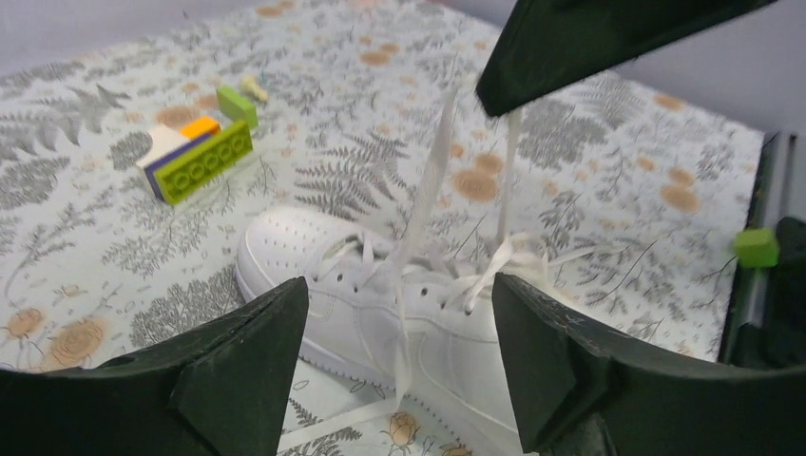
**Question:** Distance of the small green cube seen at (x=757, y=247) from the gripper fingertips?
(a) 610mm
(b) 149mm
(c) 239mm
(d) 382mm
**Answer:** (d) 382mm

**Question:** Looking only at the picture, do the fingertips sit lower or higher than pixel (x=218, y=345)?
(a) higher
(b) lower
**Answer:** (a) higher

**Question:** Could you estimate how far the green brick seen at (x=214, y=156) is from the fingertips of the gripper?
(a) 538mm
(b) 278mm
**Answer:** (b) 278mm

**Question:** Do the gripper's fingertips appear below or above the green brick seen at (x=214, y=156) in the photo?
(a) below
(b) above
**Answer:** (a) below

